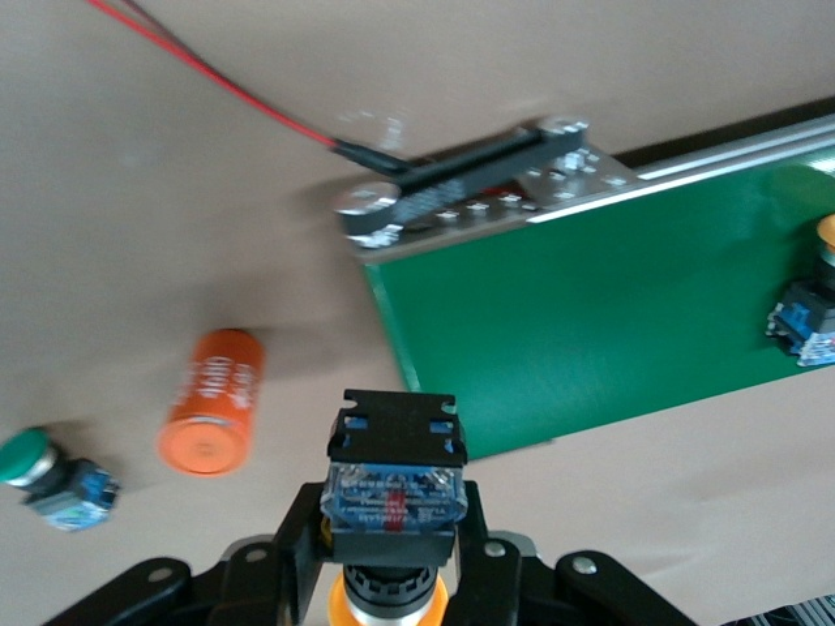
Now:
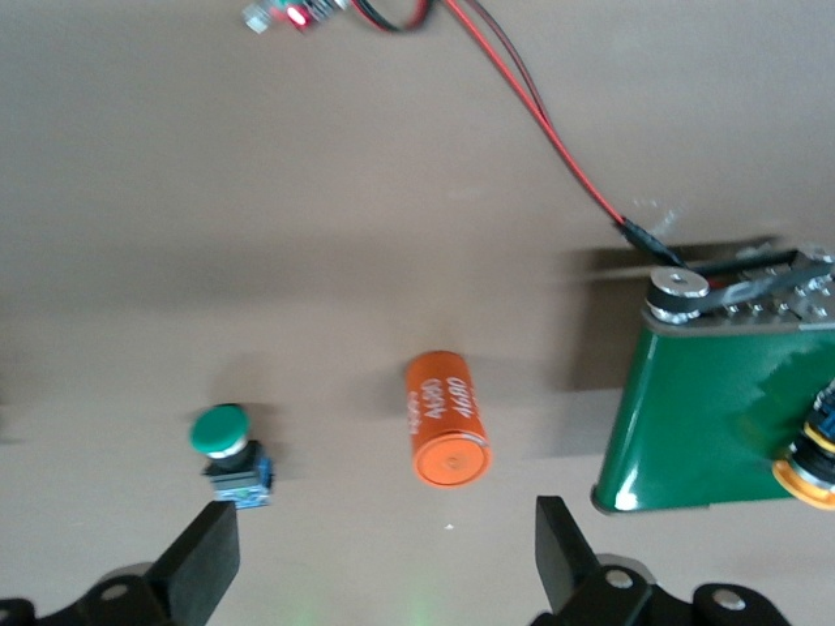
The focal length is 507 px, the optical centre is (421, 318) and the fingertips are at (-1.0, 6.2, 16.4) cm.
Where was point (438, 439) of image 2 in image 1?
[171, 427]
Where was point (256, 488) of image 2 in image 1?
[83, 506]
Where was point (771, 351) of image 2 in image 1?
[516, 251]
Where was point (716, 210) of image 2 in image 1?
[447, 104]
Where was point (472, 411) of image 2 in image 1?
[225, 390]
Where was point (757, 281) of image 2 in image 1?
[470, 174]
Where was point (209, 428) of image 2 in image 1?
[5, 457]
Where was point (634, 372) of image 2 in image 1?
[380, 313]
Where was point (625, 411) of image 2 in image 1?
[399, 363]
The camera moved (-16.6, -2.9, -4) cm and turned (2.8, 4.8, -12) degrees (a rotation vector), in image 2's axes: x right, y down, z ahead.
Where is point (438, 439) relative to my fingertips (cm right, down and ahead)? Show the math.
In image 1: (171, 427)
Lens distortion: small
Corrected for the turn = (171, 427) rotated by (-2.8, -4.8, 12) degrees = (92, 397)
Disparity in x = 92 - 438 = -346 px
Pixels from centre = 92 - 421 = -329 px
Depth = (focal length * move right - pixels from centre * move ahead) / disparity = (507 * (-16.6) - (-329) * (-4)) / (-346) = (-8416.2 - 1316) / (-346) = -9732.2 / (-346) = 28.1 cm
Right of the camera = (x - centre x) * depth / focal length = (438 - 421) * 28.1 / 507 = 0.9 cm
Down from the camera = (y - centre y) * depth / focal length = (439 - 318) * 28.1 / 507 = 6.7 cm
Offset = (right, down, depth) - fingertips = (0.9, 6.7, 28.1) - (-1.0, 6.2, 16.4) = (1.9, 0.5, 11.7) cm
Between the fingers? no
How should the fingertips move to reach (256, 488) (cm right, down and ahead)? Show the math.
In image 1: (83, 506)
Lens distortion: small
Corrected for the turn = (83, 506) rotated by (-2.8, -4.8, 12) degrees = (-27, 462)
Disparity in x = -27 - 256 = -283 px
Pixels from centre = -27 - 421 = -448 px
Depth = (focal length * move right - pixels from centre * move ahead) / disparity = (507 * (-16.6) - (-448) * (-4)) / (-283) = (-8416.2 - 1792) / (-283) = -10208.2 / (-283) = 36.1 cm
Right of the camera = (x - centre x) * depth / focal length = (256 - 421) * 36.1 / 507 = -11.7 cm
Down from the camera = (y - centre y) * depth / focal length = (488 - 318) * 36.1 / 507 = 12.1 cm
Offset = (right, down, depth) - fingertips = (-11.7, 12.1, 36.1) - (-1.0, 6.2, 16.4) = (-10.7, 5.9, 19.7) cm
Between the fingers? no
